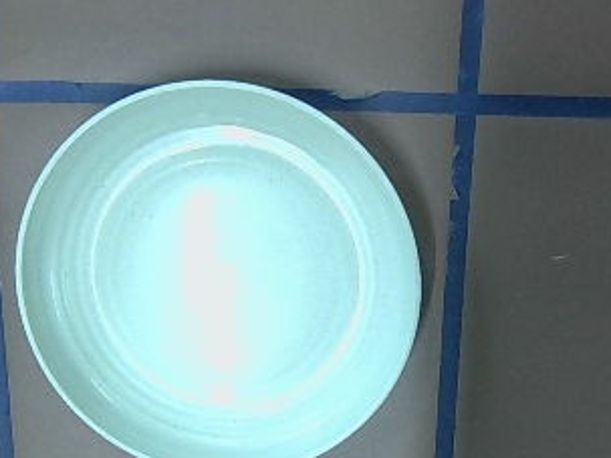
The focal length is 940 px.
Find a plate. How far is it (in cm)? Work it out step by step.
Location: (218, 277)
Endpoints: (17, 279), (420, 279)
Apparent span = 420 - 17 = 403 px
Physical span ~ 19.7 cm
Distance = focal length * physical span / apparent span = 940 * 19.7 / 403 = 46.0 cm
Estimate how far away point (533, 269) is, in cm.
46.9
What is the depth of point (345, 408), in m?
0.478
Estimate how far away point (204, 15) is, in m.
0.444
